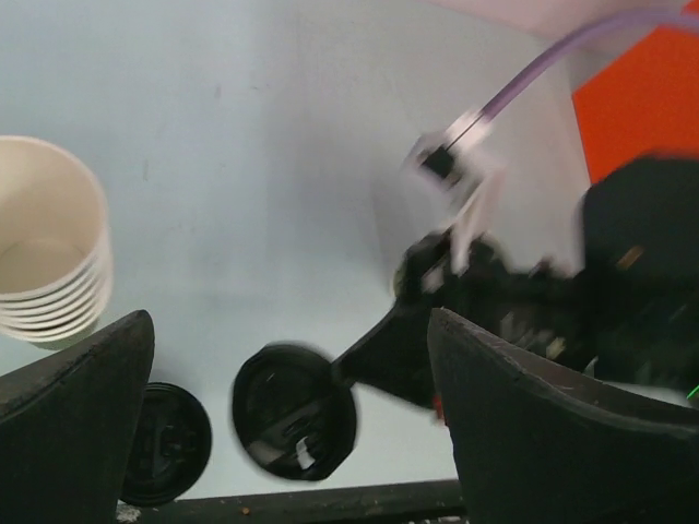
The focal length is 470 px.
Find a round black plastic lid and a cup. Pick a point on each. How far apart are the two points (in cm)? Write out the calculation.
Round black plastic lid: at (294, 409), depth ≈ 31.8 cm
Cup: at (4, 217), depth ≈ 29.0 cm
Offset in the image plane ≈ 22.1 cm
Depth offset = 31.8 - 29.0 = 2.8 cm
Straight-line distance = √(offset in the image plane² + depth offset²) = √(22.1² + 2.8²) = 22.3 cm
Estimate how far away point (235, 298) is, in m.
0.474
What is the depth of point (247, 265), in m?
0.490
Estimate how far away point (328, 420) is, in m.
0.321
